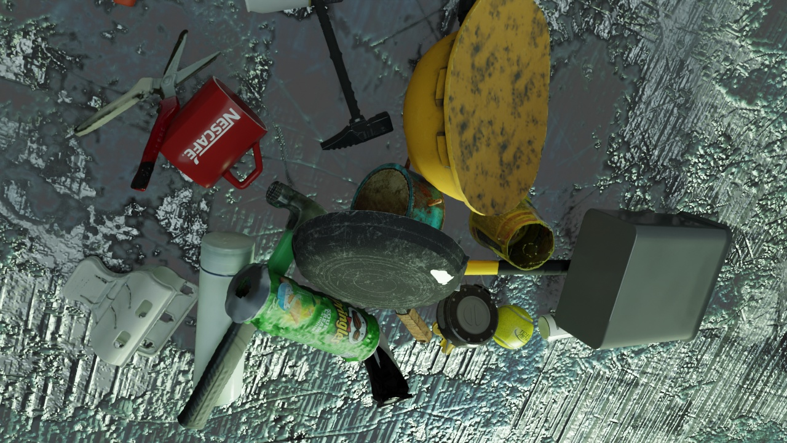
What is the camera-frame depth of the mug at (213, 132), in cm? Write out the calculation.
Edges: (181, 107), (255, 179)
Physical size across the view ~ 12.1 cm
Size in pixels = sqrt((255 - 181)**2 + (179 - 107)**2) = 103 px
Focal length ~ 560 px
Distance from the camera = focal length * physical size / size in pixels = 560 * 12.1 / 103 = 65.8 cm
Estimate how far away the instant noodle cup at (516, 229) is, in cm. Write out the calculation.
Edges: (470, 233), (553, 233)
Physical size across the view ~ 11.4 cm
Size in pixels = 553 - 470 = 83 px
Distance from the camera = focal length * physical size / size in pixels = 560 * 11.4 / 83 = 76.9 cm
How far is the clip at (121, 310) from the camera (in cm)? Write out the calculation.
Edges: (62, 293), (198, 293)
Physical size across the view ~ 16.9 cm
Size in pixels = 198 - 62 = 136 px
Distance from the camera = focal length * physical size / size in pixels = 560 * 16.9 / 136 = 69.6 cm
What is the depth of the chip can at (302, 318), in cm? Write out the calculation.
Edges: (229, 286), (380, 339)
Physical size across the view ~ 20.0 cm
Size in pixels = sqrt((380 - 229)**2 + (339 - 286)**2) = 160 px
Distance from the camera = focal length * physical size / size in pixels = 560 * 20.0 / 160 = 70.0 cm
